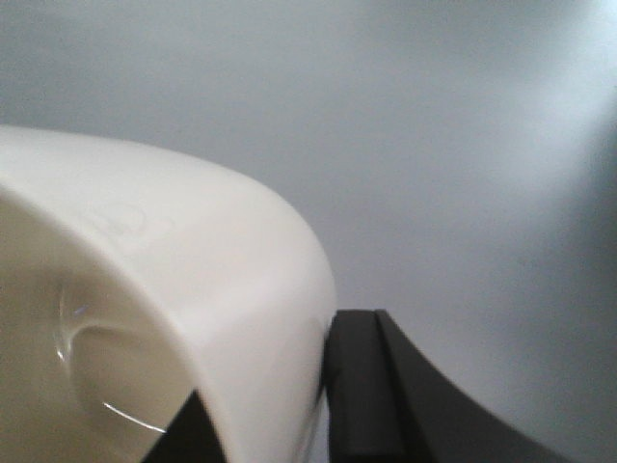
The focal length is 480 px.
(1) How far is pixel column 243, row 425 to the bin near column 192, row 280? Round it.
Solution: ~3 cm
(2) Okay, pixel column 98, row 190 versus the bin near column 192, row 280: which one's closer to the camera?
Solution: The bin near column 192, row 280
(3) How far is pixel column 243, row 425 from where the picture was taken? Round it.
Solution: ~8 cm
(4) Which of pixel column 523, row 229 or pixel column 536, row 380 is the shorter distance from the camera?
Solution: Pixel column 536, row 380
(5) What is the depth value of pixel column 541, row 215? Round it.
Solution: ~134 cm
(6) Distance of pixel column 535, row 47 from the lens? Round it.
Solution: ~126 cm
